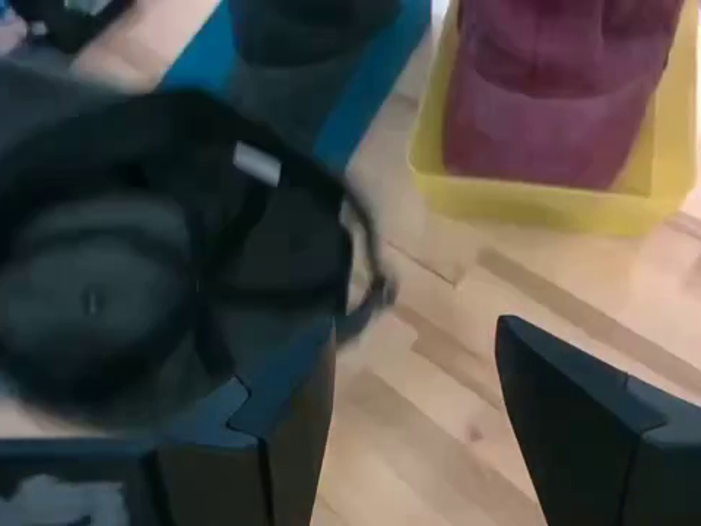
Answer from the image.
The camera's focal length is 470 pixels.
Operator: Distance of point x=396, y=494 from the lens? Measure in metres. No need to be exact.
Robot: About 0.31 m
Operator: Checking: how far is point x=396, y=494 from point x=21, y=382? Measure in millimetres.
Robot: About 225 mm
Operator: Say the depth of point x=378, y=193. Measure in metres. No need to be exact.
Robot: About 0.41 m
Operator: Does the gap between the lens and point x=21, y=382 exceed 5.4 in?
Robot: Yep
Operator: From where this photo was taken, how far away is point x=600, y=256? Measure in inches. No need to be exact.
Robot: About 13 in
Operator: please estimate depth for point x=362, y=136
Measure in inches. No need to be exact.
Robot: About 17 in
